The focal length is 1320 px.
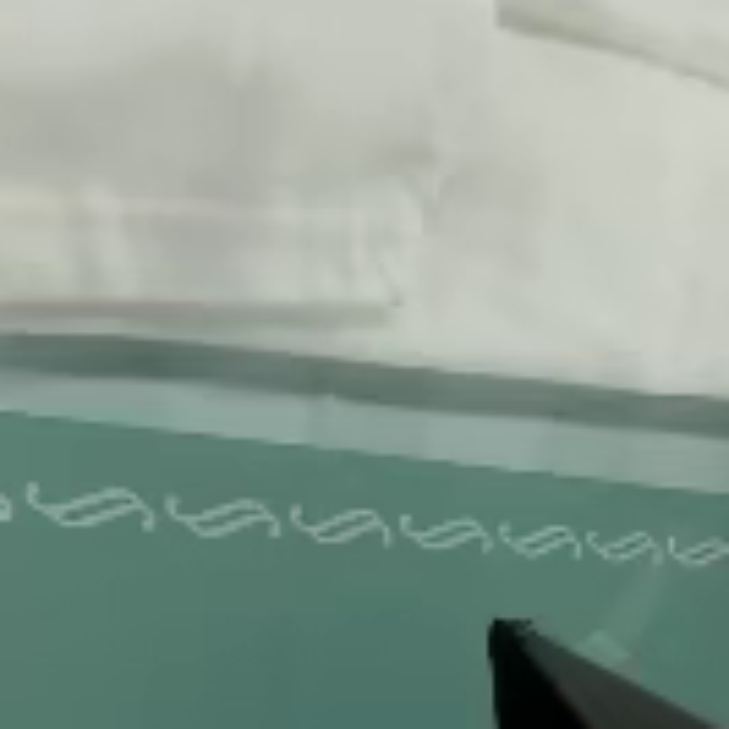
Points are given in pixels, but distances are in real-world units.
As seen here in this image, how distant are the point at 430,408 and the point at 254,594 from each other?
0.229 ft

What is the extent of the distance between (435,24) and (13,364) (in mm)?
143

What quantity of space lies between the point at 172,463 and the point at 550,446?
0.121 m

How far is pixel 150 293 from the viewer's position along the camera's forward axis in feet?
0.965

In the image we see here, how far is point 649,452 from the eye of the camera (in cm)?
39.7

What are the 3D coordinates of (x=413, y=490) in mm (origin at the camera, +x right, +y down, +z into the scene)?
(13, 33, 342)

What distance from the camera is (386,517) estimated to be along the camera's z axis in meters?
0.337

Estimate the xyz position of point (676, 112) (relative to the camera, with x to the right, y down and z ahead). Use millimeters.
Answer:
(91, -73, 400)

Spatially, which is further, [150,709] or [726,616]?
[726,616]

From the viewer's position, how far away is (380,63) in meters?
0.332

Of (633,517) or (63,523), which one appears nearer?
(63,523)

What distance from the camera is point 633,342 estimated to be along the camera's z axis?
15.41 inches

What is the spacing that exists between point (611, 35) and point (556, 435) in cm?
11.3

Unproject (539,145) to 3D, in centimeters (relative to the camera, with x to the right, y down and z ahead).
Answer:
(4.7, -5.9, 36.6)

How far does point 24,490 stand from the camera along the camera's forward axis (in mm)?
275

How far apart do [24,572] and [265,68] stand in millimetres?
129

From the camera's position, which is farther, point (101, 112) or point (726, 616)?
point (726, 616)

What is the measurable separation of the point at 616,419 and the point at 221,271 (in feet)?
0.457

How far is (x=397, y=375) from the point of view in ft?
1.109

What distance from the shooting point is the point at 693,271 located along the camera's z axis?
40.7 centimetres

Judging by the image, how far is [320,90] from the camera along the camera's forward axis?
0.321 metres
